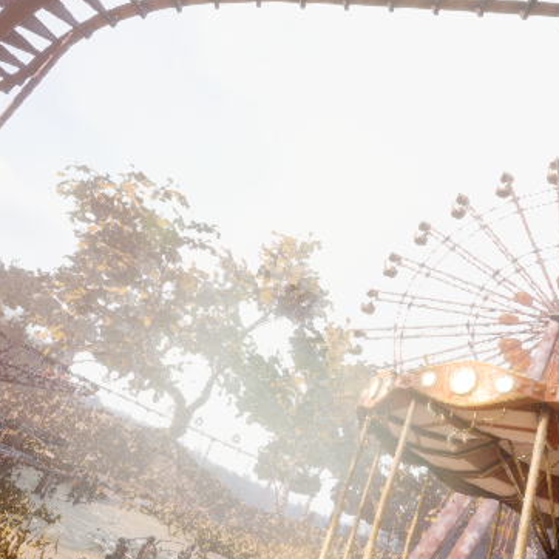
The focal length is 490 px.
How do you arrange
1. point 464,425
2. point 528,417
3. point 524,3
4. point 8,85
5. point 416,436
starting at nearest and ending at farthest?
1. point 528,417
2. point 464,425
3. point 416,436
4. point 524,3
5. point 8,85

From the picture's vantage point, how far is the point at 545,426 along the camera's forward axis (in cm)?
577

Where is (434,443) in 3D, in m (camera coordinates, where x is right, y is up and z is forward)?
(3.05, -3.23, 9.48)

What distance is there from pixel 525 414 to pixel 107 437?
1806 inches

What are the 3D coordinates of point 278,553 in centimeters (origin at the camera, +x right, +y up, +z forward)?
(0, -1677, 2970)

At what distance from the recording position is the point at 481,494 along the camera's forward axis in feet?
38.6

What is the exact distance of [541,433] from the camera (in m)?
5.74

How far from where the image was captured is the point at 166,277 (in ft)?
178

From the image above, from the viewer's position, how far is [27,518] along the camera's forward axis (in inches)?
494

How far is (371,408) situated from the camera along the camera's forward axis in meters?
8.32

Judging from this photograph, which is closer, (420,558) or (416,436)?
(416,436)

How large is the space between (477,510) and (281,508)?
38.1 m

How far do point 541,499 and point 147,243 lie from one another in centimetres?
4294

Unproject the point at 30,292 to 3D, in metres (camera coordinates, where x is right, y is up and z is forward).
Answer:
(-35.10, -2.02, 70.98)

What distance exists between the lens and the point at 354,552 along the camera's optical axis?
202ft

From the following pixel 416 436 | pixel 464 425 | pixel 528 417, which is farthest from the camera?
pixel 416 436

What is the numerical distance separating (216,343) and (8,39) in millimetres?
42996

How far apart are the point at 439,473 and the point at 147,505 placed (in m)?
24.3

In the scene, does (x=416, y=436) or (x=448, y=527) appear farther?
(x=448, y=527)

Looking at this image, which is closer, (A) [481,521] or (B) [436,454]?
(B) [436,454]

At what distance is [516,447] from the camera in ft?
30.5

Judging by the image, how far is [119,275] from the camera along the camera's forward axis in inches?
1998

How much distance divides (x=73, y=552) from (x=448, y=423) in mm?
9150
